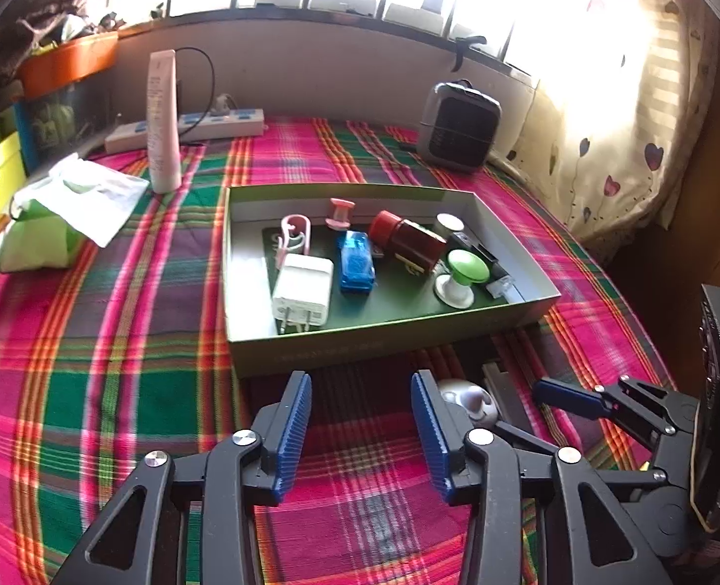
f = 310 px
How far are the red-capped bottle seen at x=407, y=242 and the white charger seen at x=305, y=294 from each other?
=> Measured in 3D, the distance from the red-capped bottle seen at x=407, y=242 to the white charger seen at x=305, y=294 is 9.2 centimeters.
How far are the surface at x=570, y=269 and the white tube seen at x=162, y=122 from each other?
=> Measured in 3D, the distance from the surface at x=570, y=269 to the white tube seen at x=162, y=122 is 47.3 centimeters.
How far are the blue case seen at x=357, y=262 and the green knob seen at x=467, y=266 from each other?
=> Measured in 3D, the distance from the blue case seen at x=357, y=262 to the green knob seen at x=467, y=266 is 7.8 centimeters.
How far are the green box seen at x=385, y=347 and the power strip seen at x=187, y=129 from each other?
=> Measured in 3D, the distance from the green box seen at x=385, y=347 to the power strip seen at x=187, y=129 is 40.6 centimeters.
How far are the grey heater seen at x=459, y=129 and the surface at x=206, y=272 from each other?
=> Measured in 3D, the distance from the grey heater seen at x=459, y=129 to the surface at x=206, y=272 is 38.9 centimeters.
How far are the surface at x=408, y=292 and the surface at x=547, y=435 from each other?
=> Measured in 3D, the distance from the surface at x=408, y=292 to the surface at x=547, y=435 is 14.4 centimeters.
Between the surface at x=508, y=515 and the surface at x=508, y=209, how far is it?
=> Measured in 3D, the distance from the surface at x=508, y=209 to the surface at x=508, y=515 is 41.8 centimeters.
